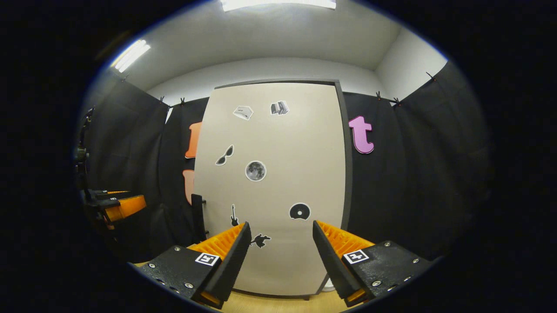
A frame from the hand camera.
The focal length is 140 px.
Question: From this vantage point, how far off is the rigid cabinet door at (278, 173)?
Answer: 11.2 inches

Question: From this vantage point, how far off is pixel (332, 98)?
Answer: 12.7 inches

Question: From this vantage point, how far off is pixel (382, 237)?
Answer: 25.6 inches

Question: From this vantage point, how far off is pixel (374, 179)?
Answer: 34.5 inches

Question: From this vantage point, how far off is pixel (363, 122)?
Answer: 37.6 inches

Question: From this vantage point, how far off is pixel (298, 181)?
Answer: 11.2 inches

